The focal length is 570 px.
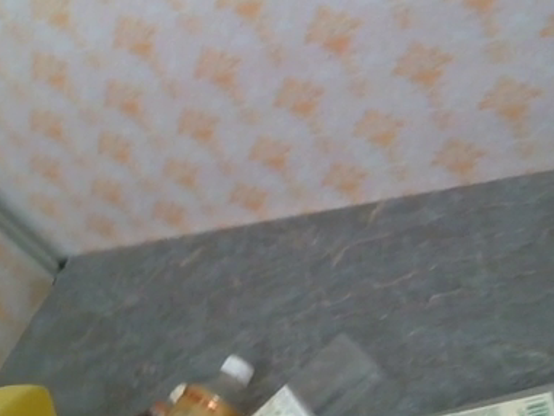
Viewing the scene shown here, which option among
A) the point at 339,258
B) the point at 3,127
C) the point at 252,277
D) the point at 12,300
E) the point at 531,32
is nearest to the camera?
the point at 531,32

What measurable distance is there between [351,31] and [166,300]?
0.421m

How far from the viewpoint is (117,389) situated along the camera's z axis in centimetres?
68.7

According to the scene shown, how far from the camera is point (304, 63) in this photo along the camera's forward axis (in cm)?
58.9

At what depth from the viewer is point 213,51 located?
614 mm

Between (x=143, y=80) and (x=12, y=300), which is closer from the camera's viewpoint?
(x=143, y=80)

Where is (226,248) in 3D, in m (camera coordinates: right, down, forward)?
(-0.066, 0.053, 0.776)

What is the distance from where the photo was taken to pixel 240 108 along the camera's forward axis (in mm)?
659

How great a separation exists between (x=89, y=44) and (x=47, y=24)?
0.050 meters

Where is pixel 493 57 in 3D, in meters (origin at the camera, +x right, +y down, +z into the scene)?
(0.205, -0.143, 0.517)

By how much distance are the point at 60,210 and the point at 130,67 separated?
13.61 inches

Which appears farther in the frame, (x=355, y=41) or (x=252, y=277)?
(x=252, y=277)

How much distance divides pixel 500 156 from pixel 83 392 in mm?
562

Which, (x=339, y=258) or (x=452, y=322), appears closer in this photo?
(x=452, y=322)

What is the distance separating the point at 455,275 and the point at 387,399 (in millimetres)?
140

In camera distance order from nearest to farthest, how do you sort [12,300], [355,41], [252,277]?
[355,41] → [252,277] → [12,300]

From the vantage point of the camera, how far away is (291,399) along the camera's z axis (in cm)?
48.6

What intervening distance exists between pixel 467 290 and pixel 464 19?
0.254 m

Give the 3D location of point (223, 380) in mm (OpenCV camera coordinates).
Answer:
(-50, 164, 553)

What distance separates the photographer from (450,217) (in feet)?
1.998

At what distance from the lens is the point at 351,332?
570 millimetres

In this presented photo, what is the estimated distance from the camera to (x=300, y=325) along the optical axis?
611 mm

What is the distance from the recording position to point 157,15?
0.602m
